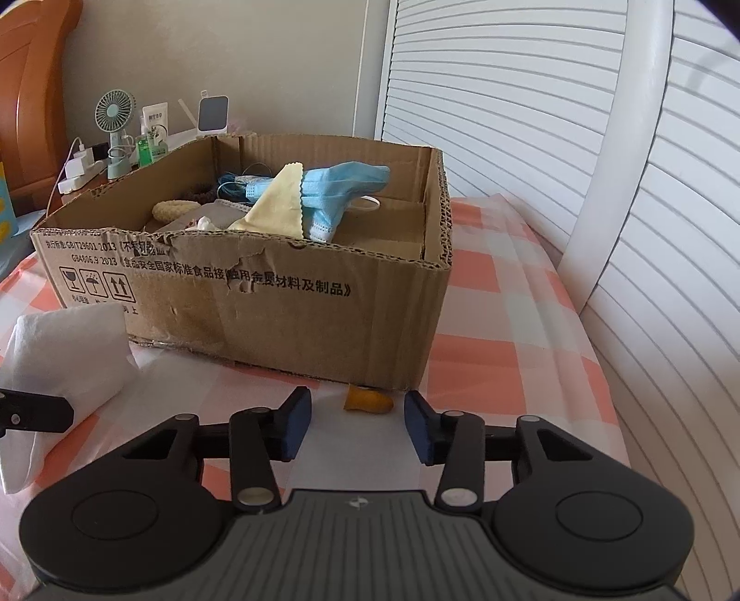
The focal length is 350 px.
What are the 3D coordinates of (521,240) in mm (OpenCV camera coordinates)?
(164, -77, 318)

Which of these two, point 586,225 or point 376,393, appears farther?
point 586,225

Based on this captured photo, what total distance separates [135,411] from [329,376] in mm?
103

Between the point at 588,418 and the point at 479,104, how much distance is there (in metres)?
0.47

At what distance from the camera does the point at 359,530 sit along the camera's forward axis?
5.2cm

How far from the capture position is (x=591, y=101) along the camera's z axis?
9.50 inches

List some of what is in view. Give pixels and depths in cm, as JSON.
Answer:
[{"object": "checked tablecloth", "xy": [467, 361], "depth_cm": 18.8}, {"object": "yellow cloth", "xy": [278, 204], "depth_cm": 22.7}, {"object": "blue face mask", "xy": [342, 190], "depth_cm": 22.0}, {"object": "box", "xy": [287, 296], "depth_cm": 13.5}]

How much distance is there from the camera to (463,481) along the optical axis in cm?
6.6

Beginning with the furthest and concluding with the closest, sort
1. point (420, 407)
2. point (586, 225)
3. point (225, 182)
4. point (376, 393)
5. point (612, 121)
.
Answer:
point (225, 182) > point (586, 225) > point (612, 121) > point (376, 393) > point (420, 407)

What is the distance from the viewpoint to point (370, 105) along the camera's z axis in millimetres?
817

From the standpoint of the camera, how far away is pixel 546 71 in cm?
28.5

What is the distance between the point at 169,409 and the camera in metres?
0.15

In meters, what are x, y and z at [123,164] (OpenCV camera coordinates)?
(-0.530, -0.340, 0.584)

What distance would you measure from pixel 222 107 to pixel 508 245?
0.60m

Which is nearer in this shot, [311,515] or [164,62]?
[311,515]

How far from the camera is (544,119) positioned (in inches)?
12.42

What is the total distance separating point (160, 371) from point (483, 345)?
187 millimetres

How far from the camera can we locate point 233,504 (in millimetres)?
57
